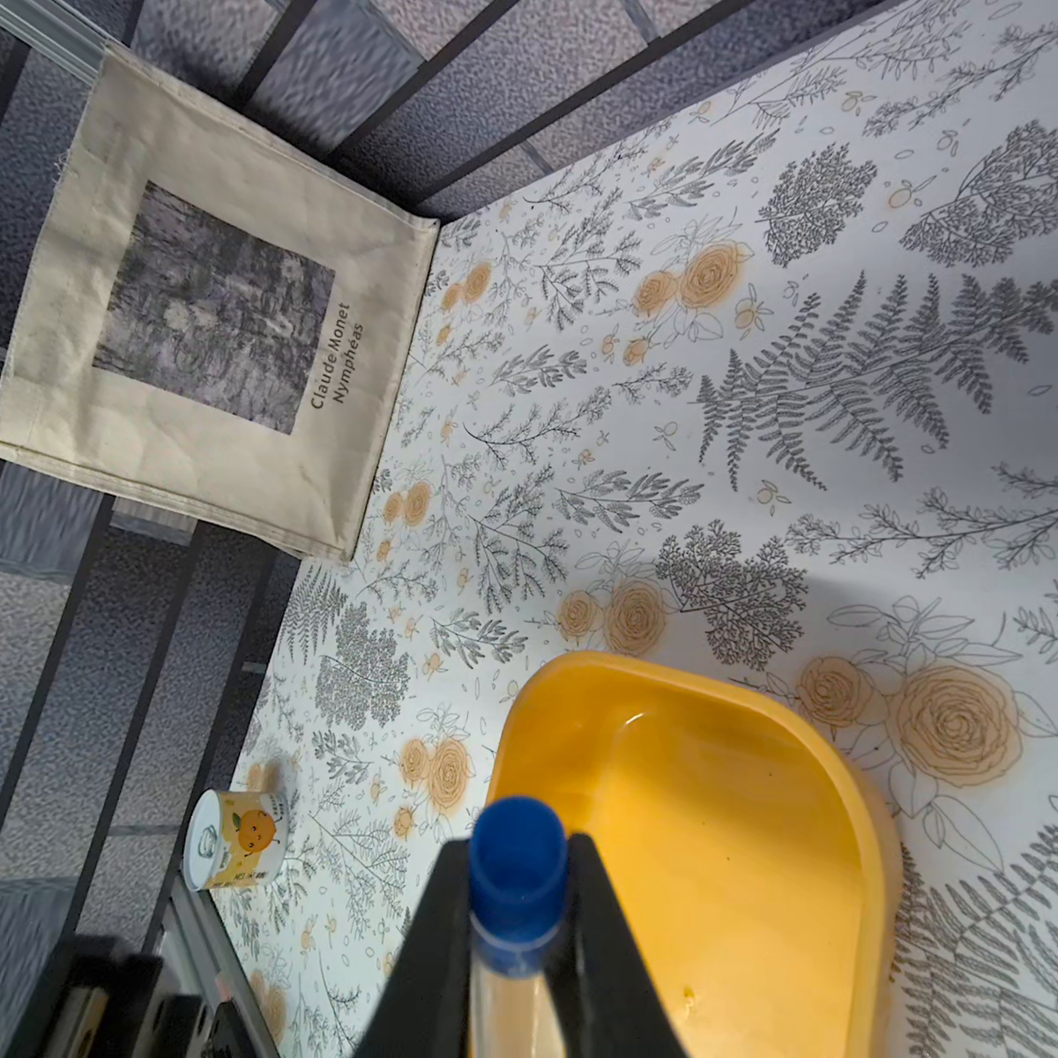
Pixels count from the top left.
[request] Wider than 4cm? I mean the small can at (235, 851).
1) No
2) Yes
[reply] 2)
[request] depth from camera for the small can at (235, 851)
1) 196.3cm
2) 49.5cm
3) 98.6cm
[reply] 2)
